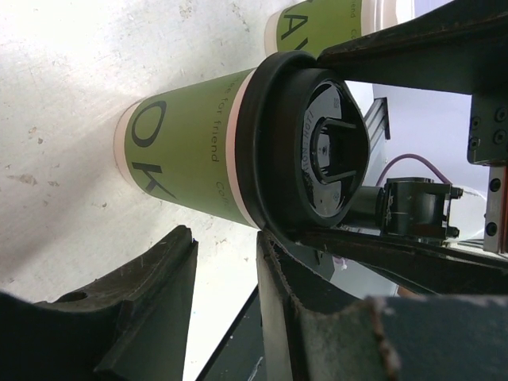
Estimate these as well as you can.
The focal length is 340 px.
Quick one: is the lidless olive-green cup @ (315, 24) leftward of the tool tip? No
What is the remaining forward travel for the fingers to reach the lidless olive-green cup @ (315, 24), in cm? 21.6
